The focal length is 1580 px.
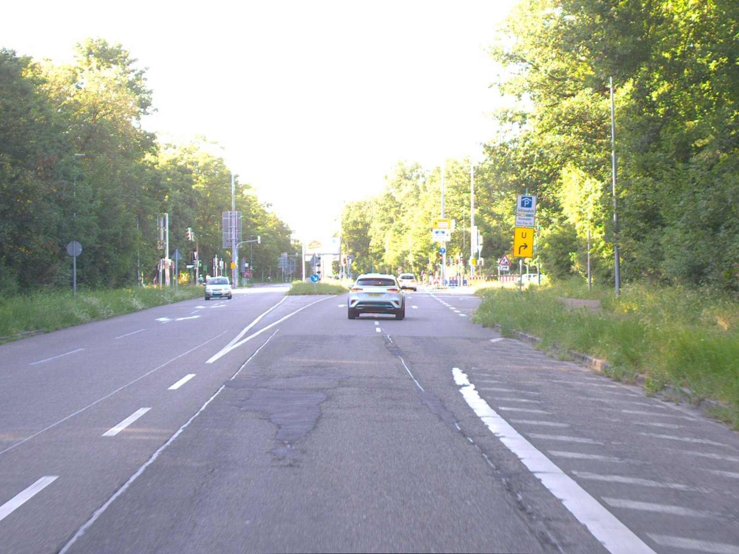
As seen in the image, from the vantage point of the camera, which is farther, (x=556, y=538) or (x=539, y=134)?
(x=539, y=134)

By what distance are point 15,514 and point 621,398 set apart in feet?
38.8

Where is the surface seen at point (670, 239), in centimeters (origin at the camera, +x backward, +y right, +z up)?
(-5095, 971, 121)

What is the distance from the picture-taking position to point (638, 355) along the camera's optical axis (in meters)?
23.7

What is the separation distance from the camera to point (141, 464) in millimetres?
12822

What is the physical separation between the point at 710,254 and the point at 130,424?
31.2 m

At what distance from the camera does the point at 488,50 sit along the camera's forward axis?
69.4m

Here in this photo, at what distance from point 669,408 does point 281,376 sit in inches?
261

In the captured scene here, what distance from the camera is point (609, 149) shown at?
6672cm

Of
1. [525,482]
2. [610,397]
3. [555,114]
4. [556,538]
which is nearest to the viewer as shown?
[556,538]

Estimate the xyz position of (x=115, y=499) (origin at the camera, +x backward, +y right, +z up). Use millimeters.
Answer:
(-10898, -1748, -1518)

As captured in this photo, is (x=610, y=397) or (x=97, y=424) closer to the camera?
(x=97, y=424)

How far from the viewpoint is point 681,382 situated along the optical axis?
20.8m

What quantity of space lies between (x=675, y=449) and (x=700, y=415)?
4.10m

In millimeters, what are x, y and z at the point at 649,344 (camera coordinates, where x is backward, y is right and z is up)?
(-23639, 4189, -1006)

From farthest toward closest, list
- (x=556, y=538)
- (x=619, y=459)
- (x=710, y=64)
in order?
(x=710, y=64) → (x=619, y=459) → (x=556, y=538)

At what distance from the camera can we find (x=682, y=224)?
52043mm

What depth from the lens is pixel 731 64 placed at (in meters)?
35.4

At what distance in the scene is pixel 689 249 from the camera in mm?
47995

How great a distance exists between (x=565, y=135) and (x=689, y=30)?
85.9 ft

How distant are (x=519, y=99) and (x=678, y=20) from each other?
31838mm

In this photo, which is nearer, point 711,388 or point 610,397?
point 711,388

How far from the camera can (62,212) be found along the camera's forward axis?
77.0 metres
